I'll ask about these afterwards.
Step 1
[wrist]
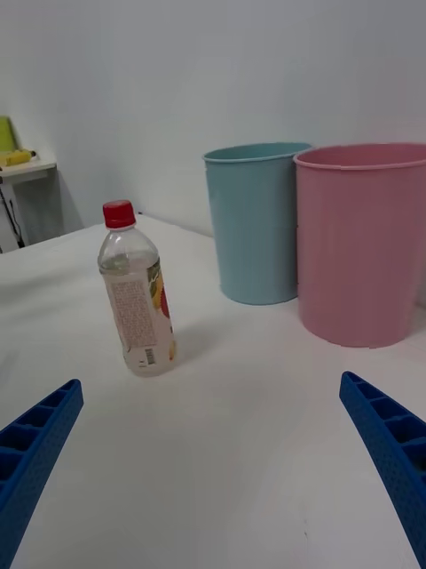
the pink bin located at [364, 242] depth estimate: 15 inches
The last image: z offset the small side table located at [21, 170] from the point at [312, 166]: 45 inches
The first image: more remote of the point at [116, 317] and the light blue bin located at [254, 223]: the light blue bin located at [254, 223]
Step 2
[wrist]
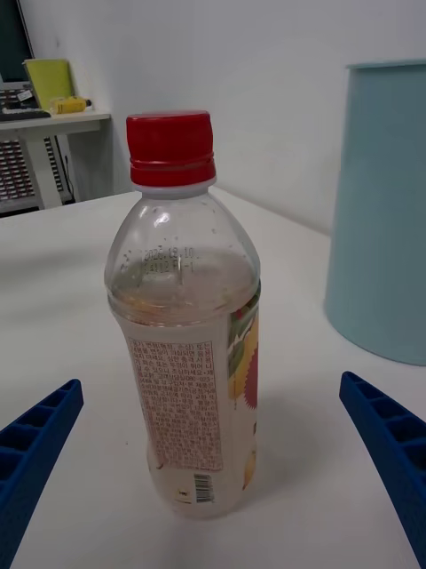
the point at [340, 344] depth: 13 inches
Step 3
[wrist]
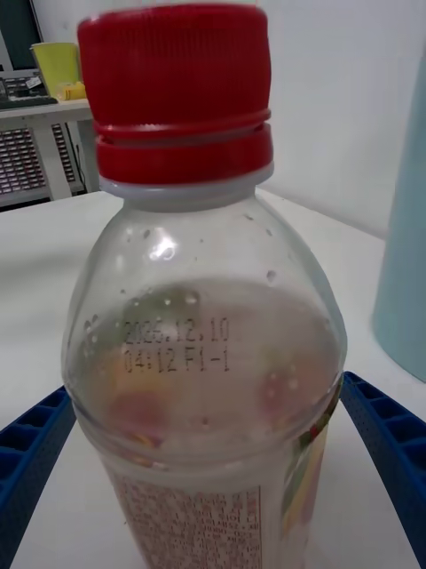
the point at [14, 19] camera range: 102 inches
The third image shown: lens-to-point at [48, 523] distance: 7 inches
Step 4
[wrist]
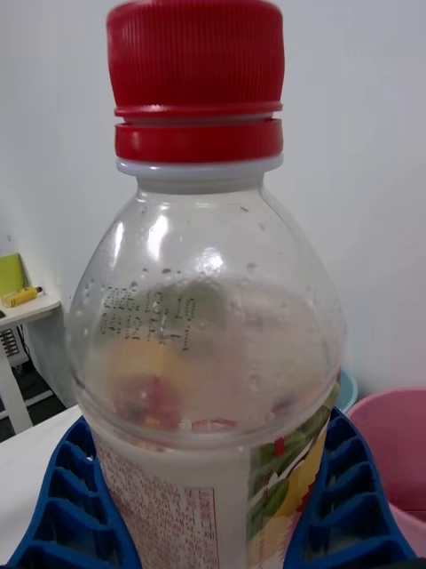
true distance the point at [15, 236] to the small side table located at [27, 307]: 23 inches
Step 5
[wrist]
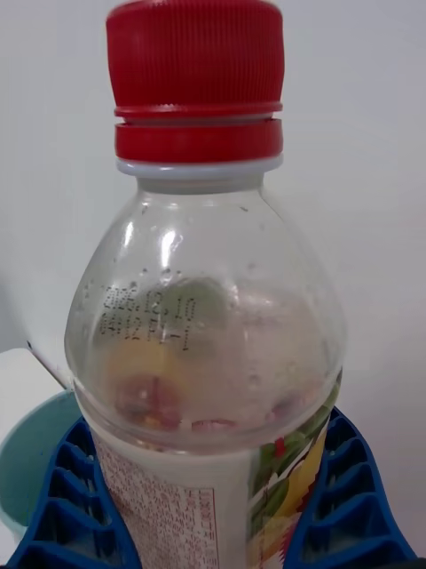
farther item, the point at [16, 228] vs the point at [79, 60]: the point at [16, 228]
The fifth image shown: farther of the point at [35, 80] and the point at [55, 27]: the point at [35, 80]
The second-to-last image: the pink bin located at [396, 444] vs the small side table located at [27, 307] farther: the small side table
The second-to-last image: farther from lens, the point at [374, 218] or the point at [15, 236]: the point at [15, 236]
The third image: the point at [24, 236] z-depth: 21 inches
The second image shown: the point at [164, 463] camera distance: 7 inches
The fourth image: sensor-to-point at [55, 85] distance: 36 inches
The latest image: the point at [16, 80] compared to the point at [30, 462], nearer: the point at [30, 462]
